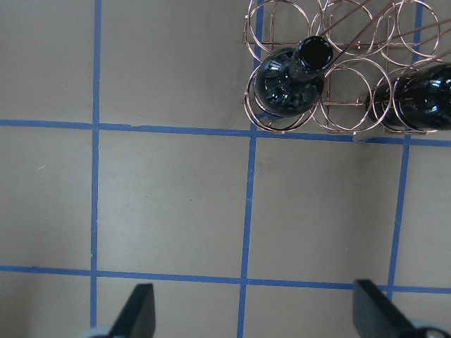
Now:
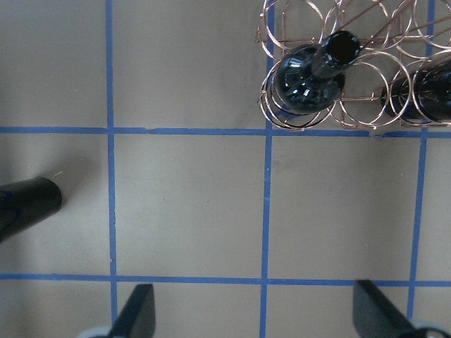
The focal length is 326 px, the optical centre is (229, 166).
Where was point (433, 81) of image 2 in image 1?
[413, 89]
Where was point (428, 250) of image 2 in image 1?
[406, 256]
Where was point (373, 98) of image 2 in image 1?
[357, 103]
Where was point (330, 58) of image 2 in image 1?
[303, 63]
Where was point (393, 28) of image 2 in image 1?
[378, 34]
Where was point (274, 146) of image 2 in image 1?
[258, 148]
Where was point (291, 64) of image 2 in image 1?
[271, 67]
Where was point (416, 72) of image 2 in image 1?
[397, 80]
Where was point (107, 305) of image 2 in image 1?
[86, 300]
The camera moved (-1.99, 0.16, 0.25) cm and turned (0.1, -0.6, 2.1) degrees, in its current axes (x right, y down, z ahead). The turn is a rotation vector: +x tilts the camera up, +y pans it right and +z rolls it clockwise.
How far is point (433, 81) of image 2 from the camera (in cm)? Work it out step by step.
Match in image 1: (413, 89)
Lens distortion: small
Corrected for the turn = (413, 89) rotated by (-0.1, 0.6, -2.1) degrees = (414, 82)
Disparity in x = 414 − 433 = -19 px
Pixels from centre = 414 − 229 = 185 px
Depth = (focal length × move right − pixels from centre × move ahead) ÷ disparity = (326 × (-1.99) − 185 × 0.25) ÷ (-19) = (-648.74 − 46.25) ÷ (-19) = -694.99 ÷ (-19) = 36.6 cm
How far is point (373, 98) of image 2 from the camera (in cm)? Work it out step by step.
Match in image 1: (357, 103)
Lens distortion: small
Corrected for the turn = (357, 103) rotated by (-0.1, 0.6, -2.1) degrees = (359, 99)
Disparity in x = 359 − 373 = -14 px
Pixels from centre = 359 − 229 = 130 px
Depth = (focal length × move right − pixels from centre × move ahead) ÷ disparity = (326 × (-1.99) − 130 × 0.25) ÷ (-14) = (-648.74 − 32.5) ÷ (-14) = -681.24 ÷ (-14) = 48.7 cm
